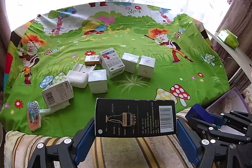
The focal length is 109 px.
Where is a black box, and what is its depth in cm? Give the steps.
Position in the image: (136, 118)
Opposite edges: (135, 137), (136, 99)
Size in pixels = √((136 − 135)² + (137 − 99)²) = 38 px
Physical size ≈ 3.7 cm
Depth = focal length × physical size ÷ size in pixels = 109 × 3.7 ÷ 38 = 10.6 cm
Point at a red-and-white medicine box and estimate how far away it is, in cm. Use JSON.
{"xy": [111, 62], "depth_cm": 25.4}
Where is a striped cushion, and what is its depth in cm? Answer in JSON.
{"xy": [120, 161], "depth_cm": 11.5}
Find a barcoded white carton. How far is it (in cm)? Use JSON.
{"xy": [58, 92], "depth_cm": 18.2}
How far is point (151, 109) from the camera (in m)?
0.106
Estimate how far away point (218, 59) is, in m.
0.379
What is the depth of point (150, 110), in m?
0.105
